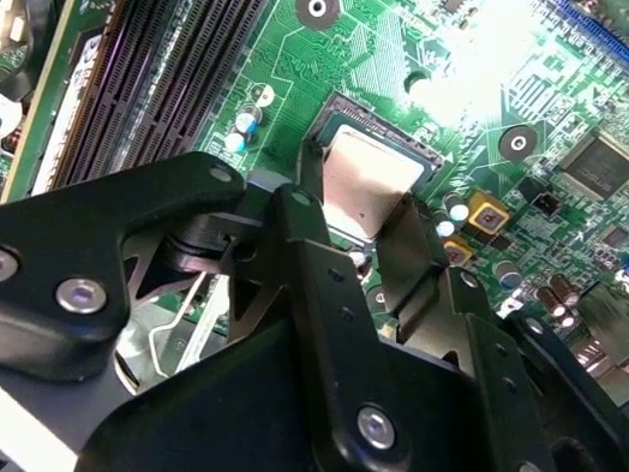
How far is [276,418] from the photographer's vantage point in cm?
6.6

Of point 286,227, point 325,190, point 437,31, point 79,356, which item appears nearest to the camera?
point 79,356

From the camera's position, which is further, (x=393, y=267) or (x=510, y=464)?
(x=393, y=267)

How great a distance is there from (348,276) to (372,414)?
0.103 feet

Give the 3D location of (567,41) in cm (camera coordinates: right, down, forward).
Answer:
(7.1, -5.5, 13.0)

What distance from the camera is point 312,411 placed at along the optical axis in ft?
0.22

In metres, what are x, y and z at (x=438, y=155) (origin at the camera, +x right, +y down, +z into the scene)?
(0.039, -0.026, 0.150)

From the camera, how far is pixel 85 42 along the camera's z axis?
4.36 inches

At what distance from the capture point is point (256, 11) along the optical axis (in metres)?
0.13

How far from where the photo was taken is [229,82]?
139 mm

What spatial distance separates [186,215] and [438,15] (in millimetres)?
88

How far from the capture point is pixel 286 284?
3.55 inches

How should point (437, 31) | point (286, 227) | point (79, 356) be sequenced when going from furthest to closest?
point (437, 31) > point (286, 227) > point (79, 356)

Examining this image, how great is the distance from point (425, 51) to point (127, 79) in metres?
0.08

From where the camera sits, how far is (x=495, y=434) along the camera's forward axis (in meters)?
0.07

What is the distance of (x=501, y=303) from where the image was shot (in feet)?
0.60

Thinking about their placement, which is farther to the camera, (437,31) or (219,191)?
(437,31)

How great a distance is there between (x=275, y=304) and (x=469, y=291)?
0.05 meters

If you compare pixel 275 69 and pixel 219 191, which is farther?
pixel 275 69

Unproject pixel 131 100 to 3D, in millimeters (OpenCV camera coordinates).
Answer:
(-53, -39, 137)

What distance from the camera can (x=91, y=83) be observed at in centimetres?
13.0

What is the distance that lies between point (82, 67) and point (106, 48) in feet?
0.04

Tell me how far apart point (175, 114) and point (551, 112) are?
113 millimetres
